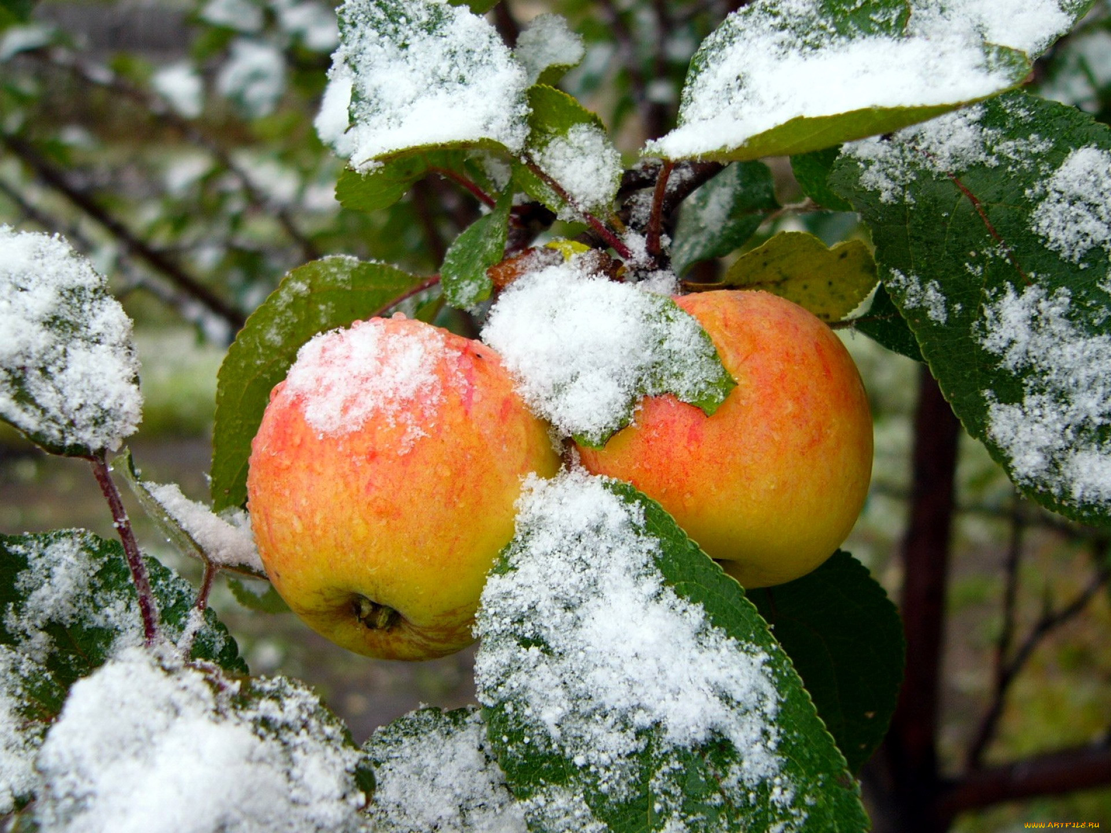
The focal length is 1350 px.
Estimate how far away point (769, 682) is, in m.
0.245
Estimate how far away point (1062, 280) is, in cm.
26.5
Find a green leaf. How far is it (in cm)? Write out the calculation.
Location: (279, 347)
Endpoints: (212, 503), (354, 259)
Apparent span = √((354 - 212)² + (503 - 259)²) = 282 px
Real span ≈ 6.3 cm
Distance = focal length · real span / apparent span = 1350 · 6.3 / 282 = 30.2 cm
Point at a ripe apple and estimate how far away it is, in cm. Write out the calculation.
Location: (390, 485)
Endpoints: (363, 651), (416, 321)
Apparent span = √((416 - 363)² + (651 - 321)²) = 334 px
Real span ≈ 6.5 cm
Distance = focal length · real span / apparent span = 1350 · 6.5 / 334 = 26.3 cm
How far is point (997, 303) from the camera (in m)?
0.266
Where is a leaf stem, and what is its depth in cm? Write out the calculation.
Location: (128, 548)
Endpoints: (99, 452), (157, 638)
Apparent span = √((157 - 99)² + (638 - 452)²) = 195 px
Real span ≈ 3.8 cm
Distance = focal length · real span / apparent span = 1350 · 3.8 / 195 = 26.3 cm
